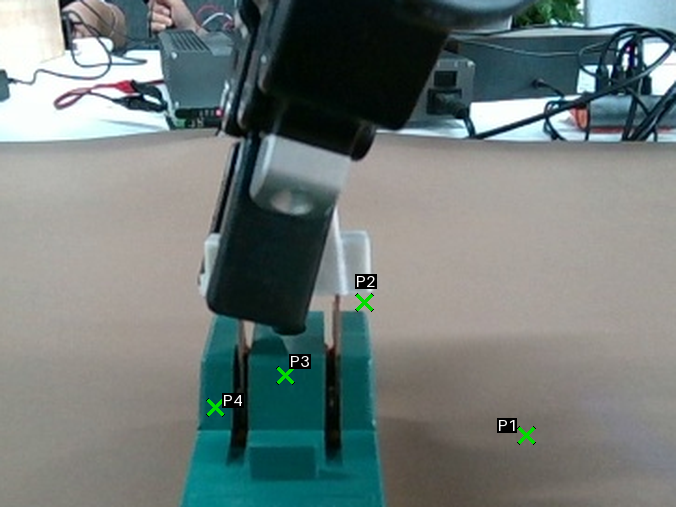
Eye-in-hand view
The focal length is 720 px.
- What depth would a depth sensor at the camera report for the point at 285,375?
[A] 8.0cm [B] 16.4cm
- B
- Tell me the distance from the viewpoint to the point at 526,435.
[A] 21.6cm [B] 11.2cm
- A
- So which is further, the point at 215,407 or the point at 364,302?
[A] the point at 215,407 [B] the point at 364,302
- B
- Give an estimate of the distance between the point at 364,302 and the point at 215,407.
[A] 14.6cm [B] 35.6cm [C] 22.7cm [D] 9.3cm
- A
